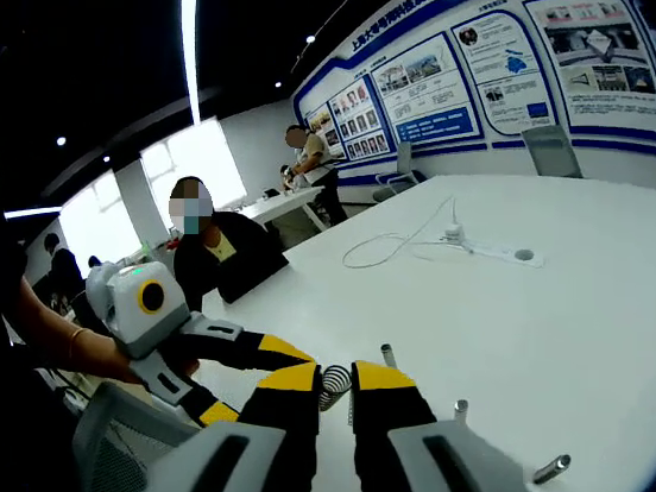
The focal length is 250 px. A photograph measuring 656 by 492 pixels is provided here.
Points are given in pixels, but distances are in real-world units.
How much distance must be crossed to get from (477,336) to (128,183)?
5400 millimetres

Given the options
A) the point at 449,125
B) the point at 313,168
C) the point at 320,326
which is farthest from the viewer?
the point at 313,168

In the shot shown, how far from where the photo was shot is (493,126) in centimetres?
162.2

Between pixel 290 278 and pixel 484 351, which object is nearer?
pixel 484 351

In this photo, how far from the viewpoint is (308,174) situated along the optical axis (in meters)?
2.706

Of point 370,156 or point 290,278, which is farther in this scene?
point 370,156

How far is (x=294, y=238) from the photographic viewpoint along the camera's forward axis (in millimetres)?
3172

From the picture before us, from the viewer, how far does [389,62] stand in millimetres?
2159

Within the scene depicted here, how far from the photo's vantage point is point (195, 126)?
3.866m

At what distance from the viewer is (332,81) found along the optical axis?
3152 millimetres

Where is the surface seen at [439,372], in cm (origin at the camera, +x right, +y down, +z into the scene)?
(13.1, 15.2, 25.0)

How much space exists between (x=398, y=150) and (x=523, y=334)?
2798mm

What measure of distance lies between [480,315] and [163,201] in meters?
5.084

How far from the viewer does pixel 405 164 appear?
2.557 m

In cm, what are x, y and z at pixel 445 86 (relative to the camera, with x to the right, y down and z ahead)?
(107.8, -149.9, 180.1)

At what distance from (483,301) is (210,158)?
495.8 centimetres

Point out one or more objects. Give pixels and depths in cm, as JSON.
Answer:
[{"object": "table", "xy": [297, 308], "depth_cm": 51.1}]

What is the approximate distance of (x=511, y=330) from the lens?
0.812 feet
